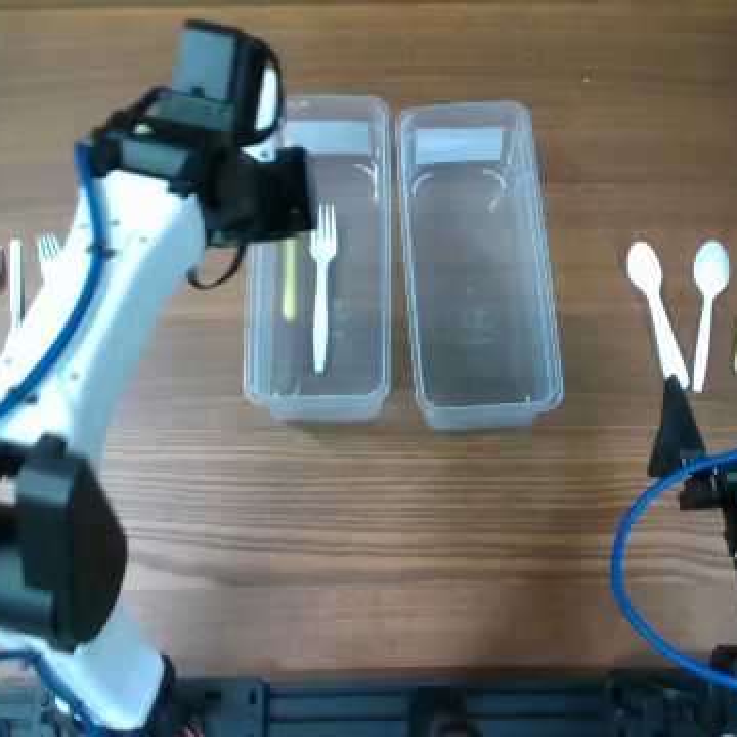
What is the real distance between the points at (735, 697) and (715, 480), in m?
0.15
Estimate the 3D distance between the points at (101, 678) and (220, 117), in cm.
36.3
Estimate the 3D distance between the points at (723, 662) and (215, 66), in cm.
56.9
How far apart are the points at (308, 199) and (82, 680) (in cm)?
37.3
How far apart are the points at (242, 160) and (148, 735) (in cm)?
41.8
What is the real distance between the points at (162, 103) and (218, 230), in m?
0.14
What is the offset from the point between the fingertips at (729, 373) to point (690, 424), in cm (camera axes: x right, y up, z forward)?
-4.5, -3.8, -4.7
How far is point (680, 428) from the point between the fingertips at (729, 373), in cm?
8.4
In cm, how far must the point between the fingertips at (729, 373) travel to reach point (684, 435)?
8.7
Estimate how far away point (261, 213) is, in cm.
69.8
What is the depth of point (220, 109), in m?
0.60
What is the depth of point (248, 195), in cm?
66.0
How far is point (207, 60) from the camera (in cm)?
59.9
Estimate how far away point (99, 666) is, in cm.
57.7
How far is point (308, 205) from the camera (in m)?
0.72
